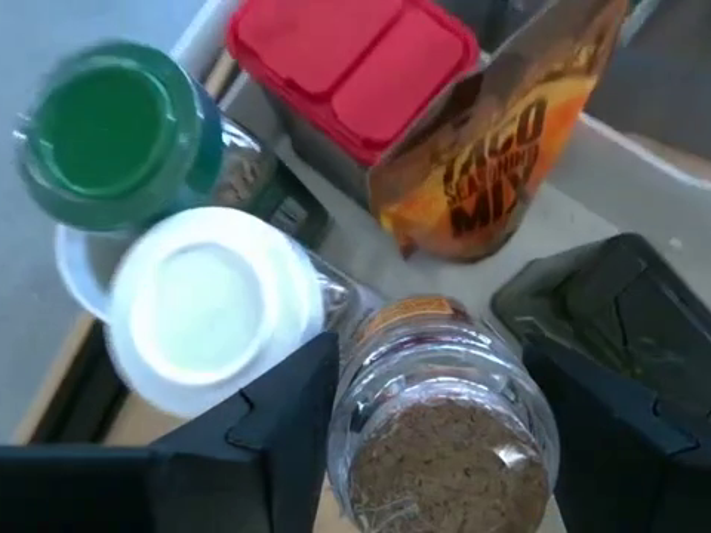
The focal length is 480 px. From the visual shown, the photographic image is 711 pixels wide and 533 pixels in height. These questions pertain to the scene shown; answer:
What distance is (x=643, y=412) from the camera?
6.5 cm

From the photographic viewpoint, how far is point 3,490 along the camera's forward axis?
3.7 cm

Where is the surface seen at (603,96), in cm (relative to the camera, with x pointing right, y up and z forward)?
(10.9, 7.4, 20.4)

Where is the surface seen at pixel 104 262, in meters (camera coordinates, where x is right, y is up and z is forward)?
(-0.071, 0.001, 0.141)

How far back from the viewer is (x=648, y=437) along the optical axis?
0.059 m

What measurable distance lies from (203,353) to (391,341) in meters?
0.041

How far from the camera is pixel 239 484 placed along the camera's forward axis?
5.3 cm

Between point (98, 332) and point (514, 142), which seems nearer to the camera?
point (514, 142)

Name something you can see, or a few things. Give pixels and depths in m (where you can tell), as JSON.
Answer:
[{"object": "white-capped jar", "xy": [211, 302], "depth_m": 0.105}, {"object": "red-lidded box", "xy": [353, 67], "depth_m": 0.134}, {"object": "dark-lidded container", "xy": [640, 326], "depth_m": 0.120}, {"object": "green-capped jar", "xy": [116, 136], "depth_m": 0.113}, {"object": "orange taco-mix packet", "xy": [499, 141], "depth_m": 0.126}, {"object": "clear spice jar", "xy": [443, 422]}]

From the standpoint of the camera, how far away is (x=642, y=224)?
0.196m

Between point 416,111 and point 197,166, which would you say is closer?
point 197,166

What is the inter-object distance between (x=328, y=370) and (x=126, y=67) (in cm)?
8.5

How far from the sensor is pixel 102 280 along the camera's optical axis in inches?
5.53

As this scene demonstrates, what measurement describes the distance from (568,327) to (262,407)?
0.091m

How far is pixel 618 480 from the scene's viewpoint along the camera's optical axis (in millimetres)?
64

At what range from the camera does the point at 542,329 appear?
0.134 meters

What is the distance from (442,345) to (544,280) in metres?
0.067

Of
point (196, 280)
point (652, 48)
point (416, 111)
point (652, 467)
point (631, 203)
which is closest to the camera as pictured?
point (652, 467)
